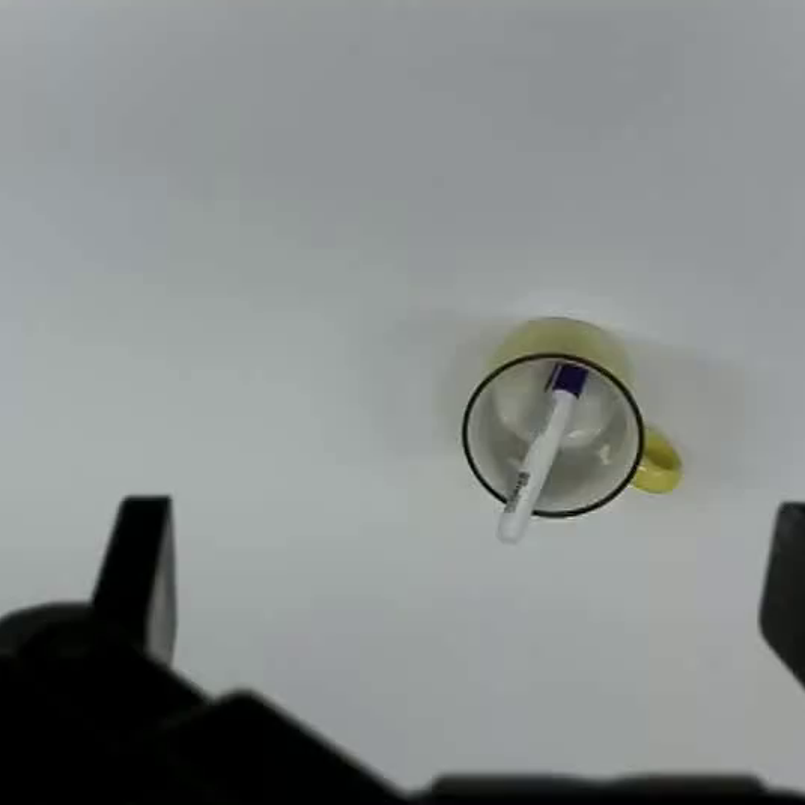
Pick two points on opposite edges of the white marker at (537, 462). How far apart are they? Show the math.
Actual size ≈ 11.1 cm
Edges: (509, 542), (572, 365)
Size in pixels = √((572 - 509)² + (542 - 365)²) = 188 px
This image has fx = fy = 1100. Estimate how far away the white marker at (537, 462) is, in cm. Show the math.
Depth = focal length · actual size / size in pixels = 1100 · 11.1 / 188 = 64.9 cm
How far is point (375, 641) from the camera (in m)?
0.78
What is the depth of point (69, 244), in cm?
73.0
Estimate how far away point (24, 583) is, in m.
0.85
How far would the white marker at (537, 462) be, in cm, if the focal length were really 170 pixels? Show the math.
Depth = focal length · actual size / size in pixels = 170 · 11.1 / 188 = 10.0 cm
